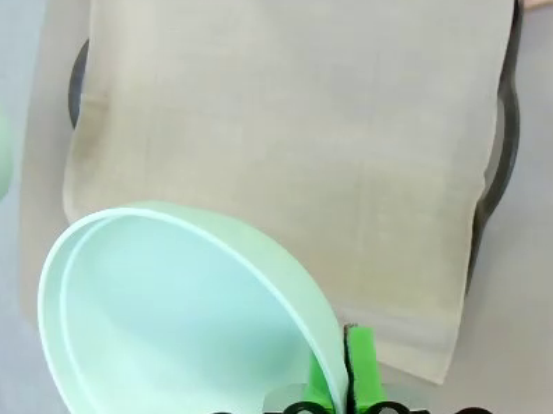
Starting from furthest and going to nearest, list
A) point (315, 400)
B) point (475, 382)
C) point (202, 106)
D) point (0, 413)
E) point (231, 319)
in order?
1. point (0, 413)
2. point (202, 106)
3. point (475, 382)
4. point (231, 319)
5. point (315, 400)

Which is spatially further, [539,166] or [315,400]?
[539,166]

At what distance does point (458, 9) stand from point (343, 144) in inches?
5.84

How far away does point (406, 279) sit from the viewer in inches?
15.80

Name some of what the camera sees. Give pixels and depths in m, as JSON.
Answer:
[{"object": "pale green bowl", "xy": [163, 331], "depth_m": 0.174}, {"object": "beige mat", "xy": [289, 121], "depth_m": 0.435}, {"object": "dark tray", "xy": [504, 135], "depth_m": 0.352}]

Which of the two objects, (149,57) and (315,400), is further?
(149,57)

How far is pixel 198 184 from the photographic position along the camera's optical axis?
0.469 metres

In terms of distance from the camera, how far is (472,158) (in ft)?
1.244

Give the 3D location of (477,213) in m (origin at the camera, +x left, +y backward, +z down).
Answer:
(-0.155, -0.372, 0.005)

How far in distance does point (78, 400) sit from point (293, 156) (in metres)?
0.303

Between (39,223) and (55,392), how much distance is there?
1593 millimetres

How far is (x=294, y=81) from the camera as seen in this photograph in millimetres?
430

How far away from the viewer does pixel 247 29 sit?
0.440m

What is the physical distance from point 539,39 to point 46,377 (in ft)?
6.715

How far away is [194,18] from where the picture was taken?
17.95 inches

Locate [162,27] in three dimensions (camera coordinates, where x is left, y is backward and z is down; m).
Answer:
(0.114, -0.468, -0.175)

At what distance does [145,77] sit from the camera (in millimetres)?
482

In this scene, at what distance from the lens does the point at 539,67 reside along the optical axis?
0.363 m
